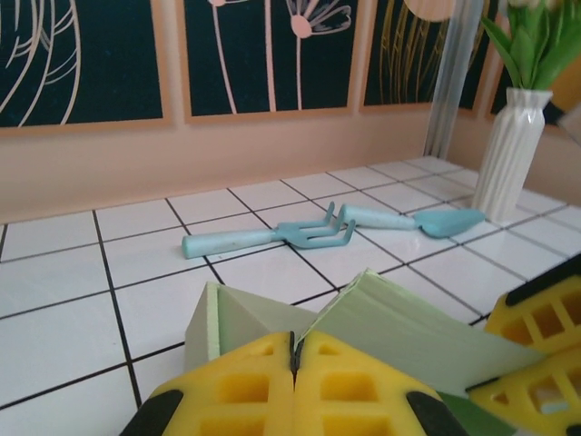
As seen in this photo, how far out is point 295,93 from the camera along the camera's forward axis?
0.631 metres

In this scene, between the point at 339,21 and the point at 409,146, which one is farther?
the point at 409,146

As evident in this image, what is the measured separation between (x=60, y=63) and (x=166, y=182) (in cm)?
20.8

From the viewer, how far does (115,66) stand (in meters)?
0.479

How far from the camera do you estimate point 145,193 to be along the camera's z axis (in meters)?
0.562

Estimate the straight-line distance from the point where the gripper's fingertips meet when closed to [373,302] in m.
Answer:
0.026

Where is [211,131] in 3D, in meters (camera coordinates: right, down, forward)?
(-0.126, -0.144, 0.581)

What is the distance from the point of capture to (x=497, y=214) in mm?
522

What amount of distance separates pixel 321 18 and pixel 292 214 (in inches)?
13.58

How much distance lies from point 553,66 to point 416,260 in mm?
293

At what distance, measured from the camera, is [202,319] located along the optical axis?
178 mm

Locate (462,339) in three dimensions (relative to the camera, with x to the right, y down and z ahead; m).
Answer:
(0.054, 0.037, 0.111)

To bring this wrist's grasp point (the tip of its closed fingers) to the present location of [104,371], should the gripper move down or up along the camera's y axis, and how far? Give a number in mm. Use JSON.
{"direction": "down", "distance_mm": 78}

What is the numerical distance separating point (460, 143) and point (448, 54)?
19.7 cm

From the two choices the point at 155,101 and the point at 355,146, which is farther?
the point at 355,146

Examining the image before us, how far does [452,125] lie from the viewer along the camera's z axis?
32.34 inches

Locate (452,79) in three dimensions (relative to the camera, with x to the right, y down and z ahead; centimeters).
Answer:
(36.0, -30.9, 78.3)

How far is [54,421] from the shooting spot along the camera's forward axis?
230mm

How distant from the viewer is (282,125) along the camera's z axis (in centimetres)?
64.3

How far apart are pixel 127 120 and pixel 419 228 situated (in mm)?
440

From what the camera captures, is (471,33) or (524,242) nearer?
(524,242)

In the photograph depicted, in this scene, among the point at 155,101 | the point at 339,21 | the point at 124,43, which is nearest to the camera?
the point at 124,43

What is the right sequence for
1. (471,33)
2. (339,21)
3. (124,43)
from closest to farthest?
(124,43) → (339,21) → (471,33)

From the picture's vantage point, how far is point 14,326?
0.984ft

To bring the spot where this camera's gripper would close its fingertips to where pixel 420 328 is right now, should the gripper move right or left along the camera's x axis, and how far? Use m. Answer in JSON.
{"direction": "right", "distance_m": 0.039}

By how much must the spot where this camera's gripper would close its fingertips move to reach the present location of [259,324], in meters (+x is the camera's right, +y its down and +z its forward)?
(-0.014, 0.009, 0.054)

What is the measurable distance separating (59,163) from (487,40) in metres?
0.810
